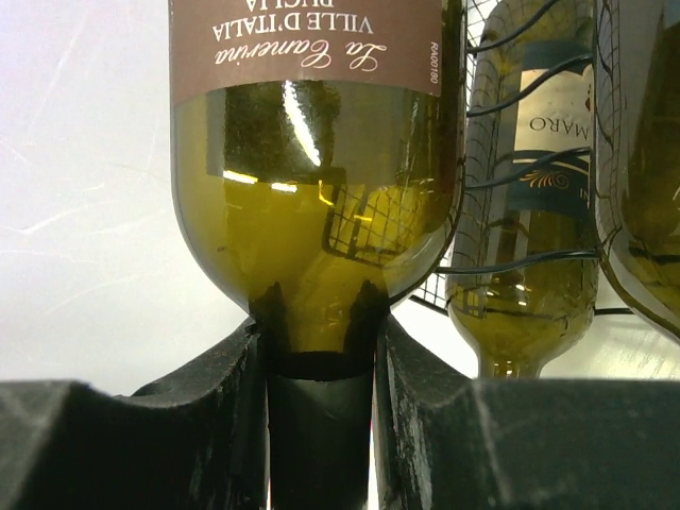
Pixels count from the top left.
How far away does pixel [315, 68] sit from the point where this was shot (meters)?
0.090 m

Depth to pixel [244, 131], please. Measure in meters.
0.094 m

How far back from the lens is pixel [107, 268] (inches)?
11.7 in

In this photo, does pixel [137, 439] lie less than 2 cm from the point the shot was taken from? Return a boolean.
False

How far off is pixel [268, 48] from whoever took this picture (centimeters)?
9.0 cm

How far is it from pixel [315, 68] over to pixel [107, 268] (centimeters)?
26.9 cm

